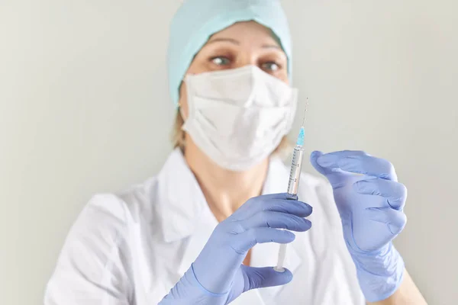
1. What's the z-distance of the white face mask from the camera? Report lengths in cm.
78.4 centimeters
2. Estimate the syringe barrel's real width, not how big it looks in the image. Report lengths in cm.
1.1 centimeters
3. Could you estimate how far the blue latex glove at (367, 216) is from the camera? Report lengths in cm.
69.5 centimeters
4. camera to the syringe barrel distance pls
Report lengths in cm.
68.9 centimeters
